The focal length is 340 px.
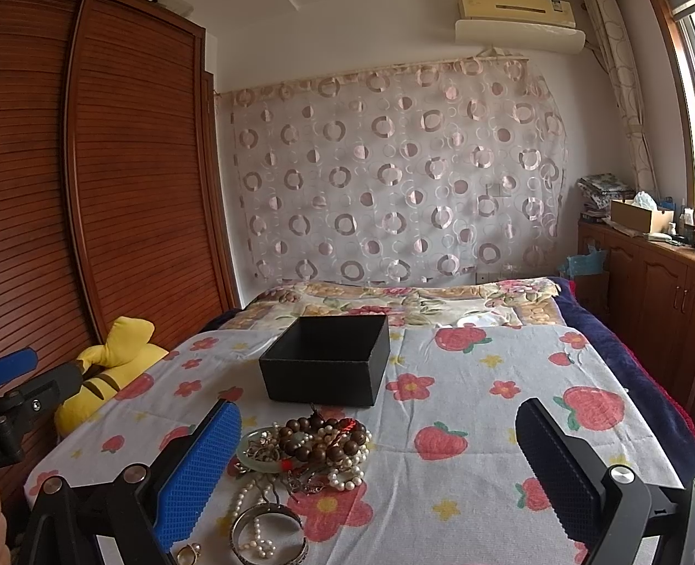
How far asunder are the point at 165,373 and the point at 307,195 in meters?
1.939

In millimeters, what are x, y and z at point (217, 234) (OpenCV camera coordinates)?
(-603, -227, 1485)

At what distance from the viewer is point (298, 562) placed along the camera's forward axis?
17.1 cm

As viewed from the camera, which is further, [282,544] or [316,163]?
[316,163]

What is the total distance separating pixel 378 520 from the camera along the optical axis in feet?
0.672

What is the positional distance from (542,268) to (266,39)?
8.545 feet

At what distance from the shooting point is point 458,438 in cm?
27.6

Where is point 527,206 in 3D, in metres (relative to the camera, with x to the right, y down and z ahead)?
(1.152, -0.514, 1.938)

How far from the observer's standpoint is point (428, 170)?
2052 mm

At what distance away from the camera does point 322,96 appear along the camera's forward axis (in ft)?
6.742

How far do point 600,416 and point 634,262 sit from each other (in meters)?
1.566

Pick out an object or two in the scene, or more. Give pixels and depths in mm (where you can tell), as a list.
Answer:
- silver bangle (269,540)
- yellow plush toy (111,367): 679 mm
- bed (491,433): 273 mm
- open black box (328,358)
- gold ring (189,555)

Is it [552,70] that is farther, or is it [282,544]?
[552,70]

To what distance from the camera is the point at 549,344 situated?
40.6cm

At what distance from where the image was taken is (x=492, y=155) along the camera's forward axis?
191.9 centimetres

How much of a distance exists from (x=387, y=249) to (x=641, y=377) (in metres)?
1.779

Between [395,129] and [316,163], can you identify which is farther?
[316,163]

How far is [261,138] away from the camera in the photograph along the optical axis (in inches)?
87.30
